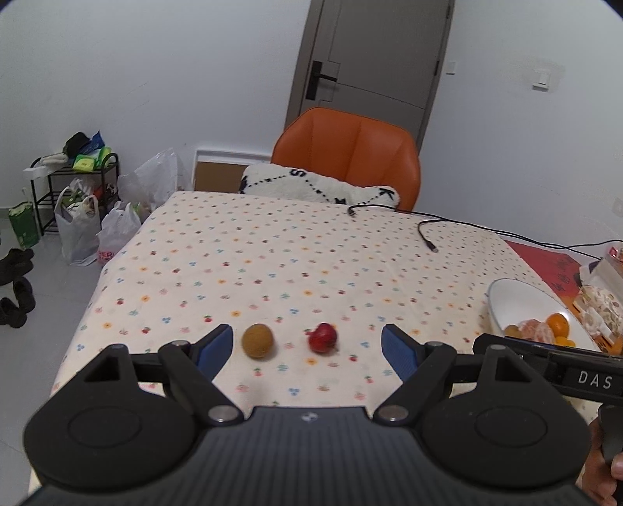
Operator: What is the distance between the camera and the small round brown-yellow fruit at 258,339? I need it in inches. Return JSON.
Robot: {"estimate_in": 8.4}
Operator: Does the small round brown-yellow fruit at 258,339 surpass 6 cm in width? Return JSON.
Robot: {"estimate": false}
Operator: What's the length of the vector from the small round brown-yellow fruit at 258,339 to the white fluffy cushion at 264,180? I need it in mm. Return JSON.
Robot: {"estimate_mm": 687}
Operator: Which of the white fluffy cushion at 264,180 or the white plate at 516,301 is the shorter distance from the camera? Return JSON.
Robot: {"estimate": "white plate"}
